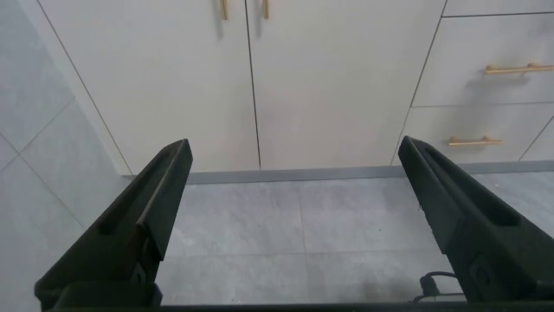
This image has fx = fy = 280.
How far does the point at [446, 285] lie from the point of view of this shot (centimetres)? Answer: 72.5
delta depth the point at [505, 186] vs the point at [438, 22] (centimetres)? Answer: 37.2
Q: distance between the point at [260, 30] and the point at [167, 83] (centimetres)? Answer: 27.1
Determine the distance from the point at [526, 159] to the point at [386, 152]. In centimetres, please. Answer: 45.8
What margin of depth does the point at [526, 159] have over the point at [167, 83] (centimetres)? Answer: 18.4
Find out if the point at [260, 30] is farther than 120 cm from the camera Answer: No.
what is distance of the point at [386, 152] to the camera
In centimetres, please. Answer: 87.1
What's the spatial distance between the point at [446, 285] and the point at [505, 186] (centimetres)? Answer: 48.1
